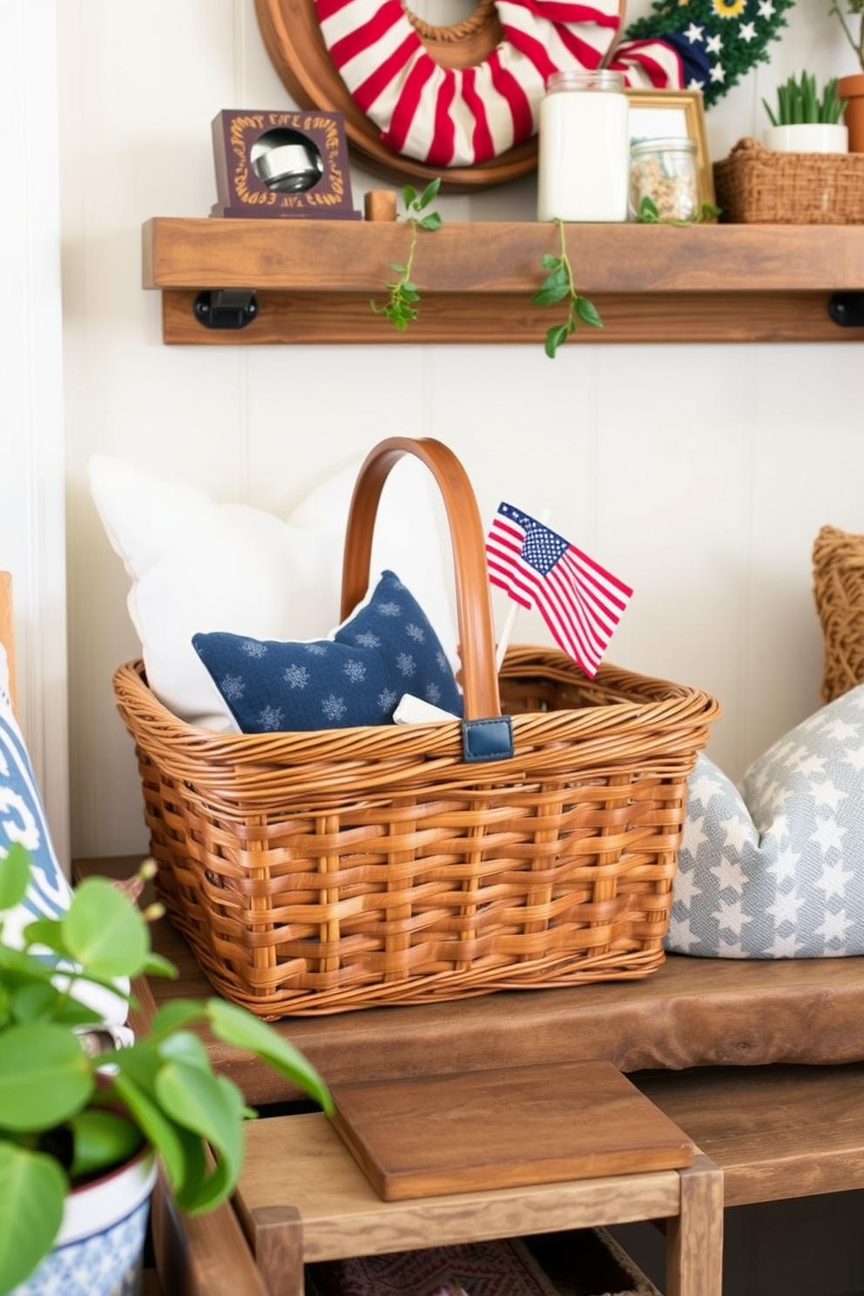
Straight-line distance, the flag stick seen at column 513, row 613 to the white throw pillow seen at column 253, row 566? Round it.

0.2 m

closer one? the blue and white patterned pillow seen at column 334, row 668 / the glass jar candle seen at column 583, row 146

the blue and white patterned pillow

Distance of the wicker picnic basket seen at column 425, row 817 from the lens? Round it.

1.5 m

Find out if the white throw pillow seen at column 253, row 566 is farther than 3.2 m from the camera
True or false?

false

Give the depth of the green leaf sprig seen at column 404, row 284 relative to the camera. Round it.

1.8 m

